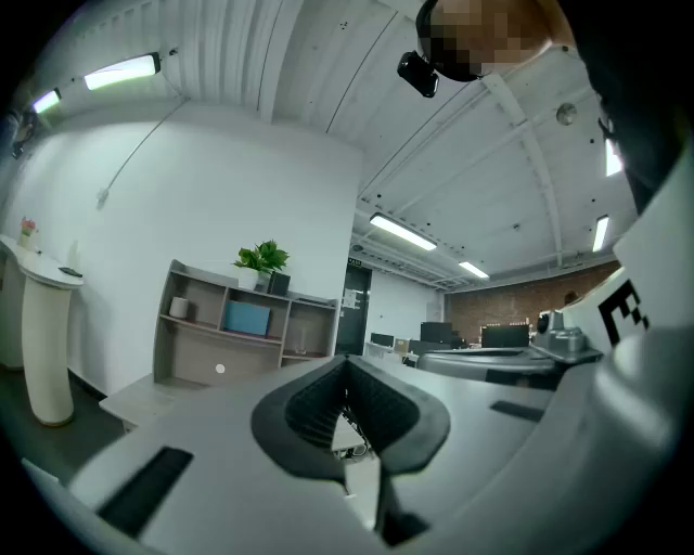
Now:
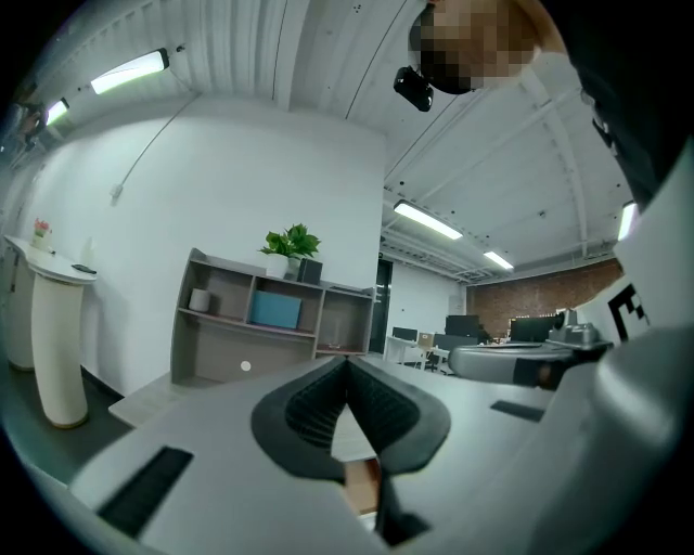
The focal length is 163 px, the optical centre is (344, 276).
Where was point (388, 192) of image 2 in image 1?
[366, 204]
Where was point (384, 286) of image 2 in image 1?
[363, 293]
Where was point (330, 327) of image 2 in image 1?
[296, 335]
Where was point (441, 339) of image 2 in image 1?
[416, 345]
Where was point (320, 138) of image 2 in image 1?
[298, 153]
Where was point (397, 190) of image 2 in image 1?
[374, 202]
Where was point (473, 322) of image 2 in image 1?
[446, 329]
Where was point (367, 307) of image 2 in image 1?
[331, 317]
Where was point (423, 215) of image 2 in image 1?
[397, 227]
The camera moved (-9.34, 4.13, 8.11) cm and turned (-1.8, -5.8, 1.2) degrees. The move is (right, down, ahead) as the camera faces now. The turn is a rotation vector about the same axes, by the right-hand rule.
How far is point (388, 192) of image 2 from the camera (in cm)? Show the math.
In image 1: (366, 204)
Lens distortion: too large to triangulate
Depth by eye: about 213.7 cm
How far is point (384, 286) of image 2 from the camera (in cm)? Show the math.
In image 1: (363, 293)
Lens distortion: small
Without the rotation = (363, 293) rotated by (1.8, 5.8, -1.2) degrees = (380, 288)
Disparity in x = 380 - 384 = -4 px, too small to triangulate
Depth by eye: about 395.7 cm
